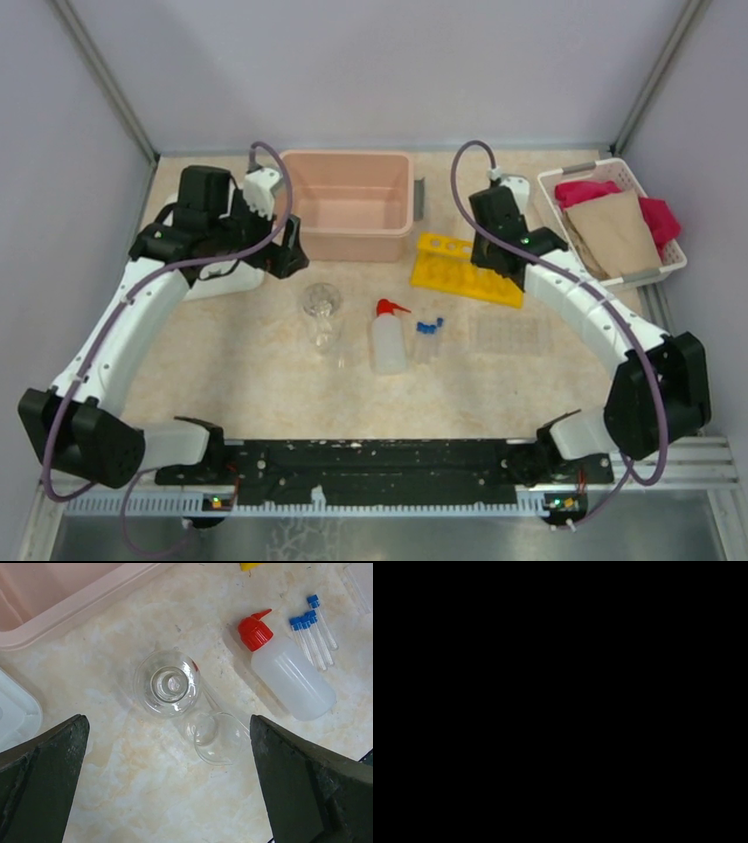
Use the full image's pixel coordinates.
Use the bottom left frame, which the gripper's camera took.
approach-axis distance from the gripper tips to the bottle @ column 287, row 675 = 0.148m.
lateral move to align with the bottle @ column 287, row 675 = 0.145m to the right.
